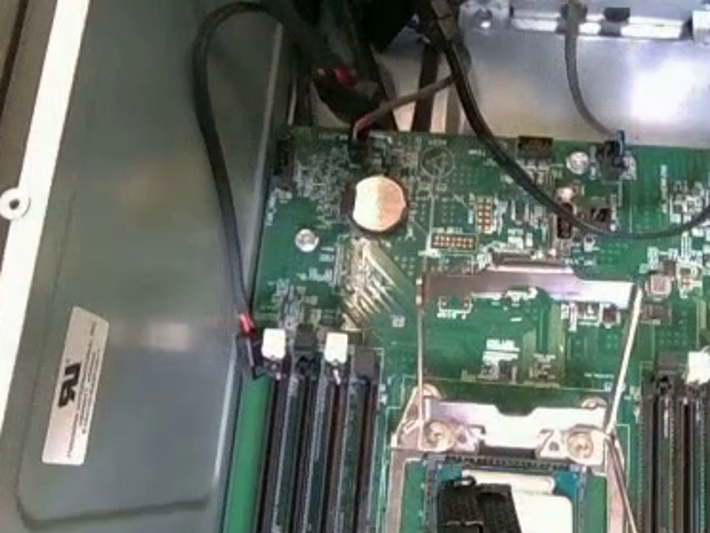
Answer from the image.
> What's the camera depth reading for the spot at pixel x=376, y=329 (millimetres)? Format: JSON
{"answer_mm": 260}
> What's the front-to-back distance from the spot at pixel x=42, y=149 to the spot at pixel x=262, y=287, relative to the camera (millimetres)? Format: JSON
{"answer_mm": 149}
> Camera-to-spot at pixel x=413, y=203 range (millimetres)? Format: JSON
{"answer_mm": 270}
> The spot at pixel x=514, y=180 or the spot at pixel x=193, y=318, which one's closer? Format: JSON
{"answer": "spot at pixel x=193, y=318"}
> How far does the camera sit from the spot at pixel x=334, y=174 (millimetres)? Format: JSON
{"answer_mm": 276}
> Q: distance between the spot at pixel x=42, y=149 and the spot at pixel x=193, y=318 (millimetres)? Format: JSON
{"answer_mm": 102}
